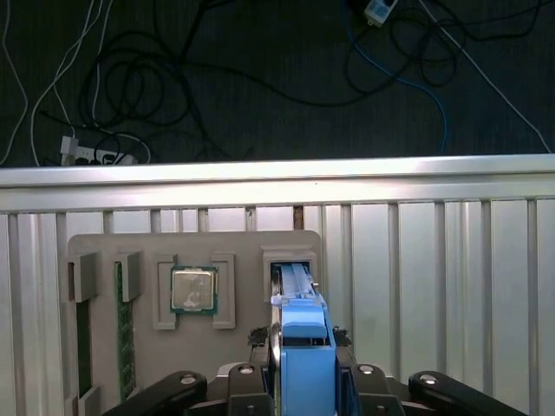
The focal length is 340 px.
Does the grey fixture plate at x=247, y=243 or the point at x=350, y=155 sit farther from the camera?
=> the point at x=350, y=155
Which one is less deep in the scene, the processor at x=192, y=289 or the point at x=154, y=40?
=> the processor at x=192, y=289
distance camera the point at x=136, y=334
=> ~27.7cm
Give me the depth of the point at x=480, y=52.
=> ~107.8cm
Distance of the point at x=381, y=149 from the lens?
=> ~108.3cm
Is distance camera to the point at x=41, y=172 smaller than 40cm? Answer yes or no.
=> yes
